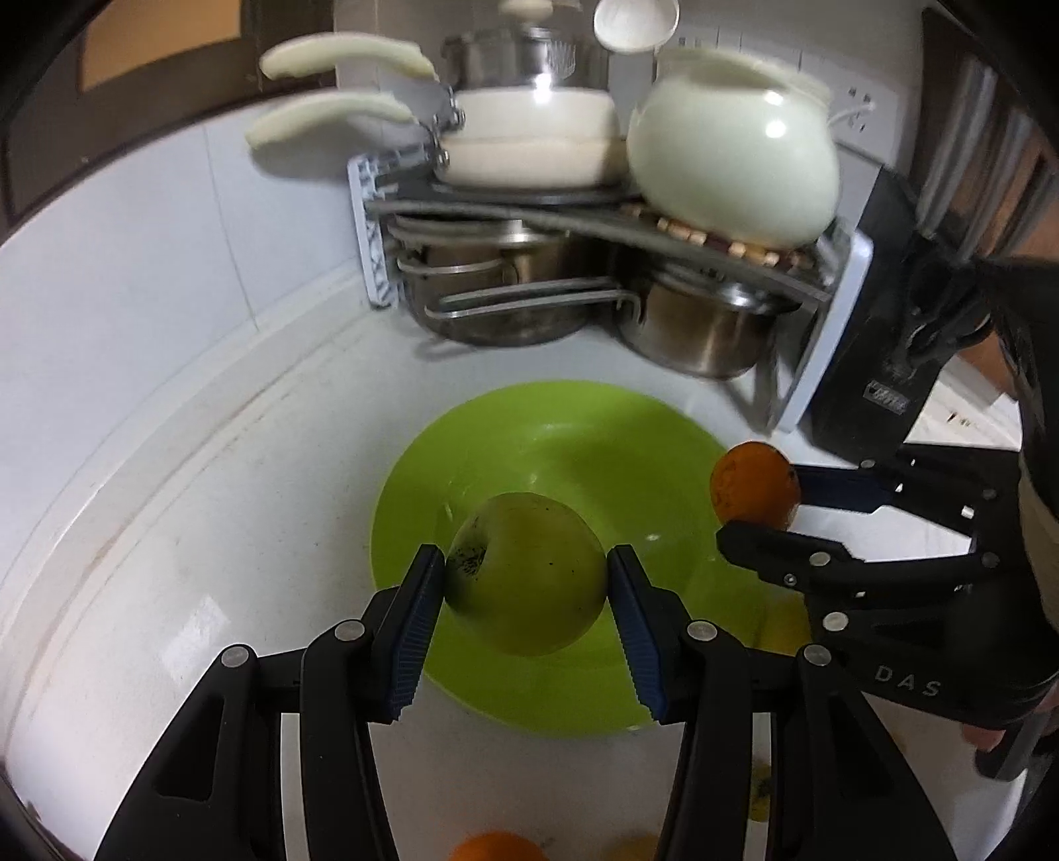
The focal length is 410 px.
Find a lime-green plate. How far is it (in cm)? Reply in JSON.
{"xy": [612, 452], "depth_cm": 26.3}
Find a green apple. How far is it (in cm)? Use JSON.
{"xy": [527, 566], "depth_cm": 9.6}
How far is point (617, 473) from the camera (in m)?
0.253
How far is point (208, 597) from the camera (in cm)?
18.4
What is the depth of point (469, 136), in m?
0.239
